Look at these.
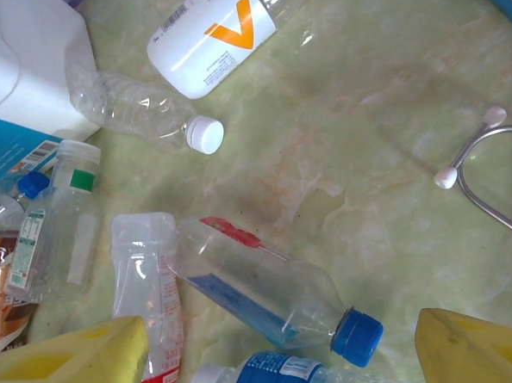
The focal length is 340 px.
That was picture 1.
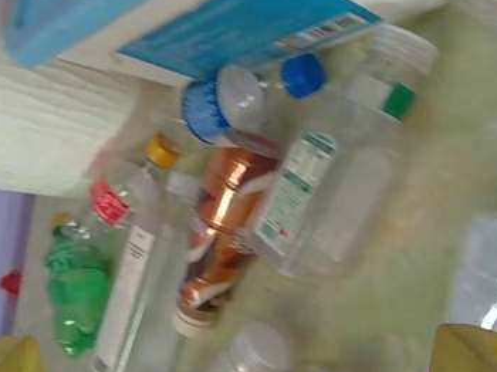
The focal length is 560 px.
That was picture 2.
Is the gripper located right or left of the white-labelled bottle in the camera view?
left
